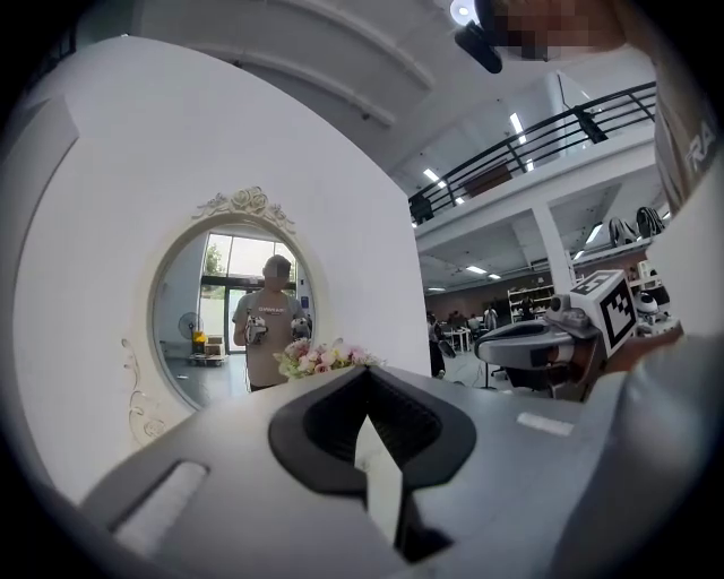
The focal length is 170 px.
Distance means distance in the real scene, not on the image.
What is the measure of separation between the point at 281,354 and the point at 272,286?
0.196 metres

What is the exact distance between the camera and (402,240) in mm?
933

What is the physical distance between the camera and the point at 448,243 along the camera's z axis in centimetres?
281.9

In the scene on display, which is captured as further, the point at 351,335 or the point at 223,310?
the point at 351,335

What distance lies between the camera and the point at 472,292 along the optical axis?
5.249 metres

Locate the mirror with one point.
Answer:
(227,318)

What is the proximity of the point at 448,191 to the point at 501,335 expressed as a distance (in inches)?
132.93

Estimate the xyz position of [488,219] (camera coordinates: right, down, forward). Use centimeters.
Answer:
(173.1, -94.6, 201.4)

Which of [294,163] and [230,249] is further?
[294,163]

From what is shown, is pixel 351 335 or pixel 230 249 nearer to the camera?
pixel 230 249

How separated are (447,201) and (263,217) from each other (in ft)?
10.878

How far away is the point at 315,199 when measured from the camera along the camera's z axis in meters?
0.595

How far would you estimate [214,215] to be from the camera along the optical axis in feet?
1.143

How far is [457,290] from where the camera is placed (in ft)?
17.338

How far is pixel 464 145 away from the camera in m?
2.670

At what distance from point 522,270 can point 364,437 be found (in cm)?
725.9

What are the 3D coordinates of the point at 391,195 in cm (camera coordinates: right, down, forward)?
(16.7, -57.7, 98.9)

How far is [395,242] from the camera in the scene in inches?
34.62
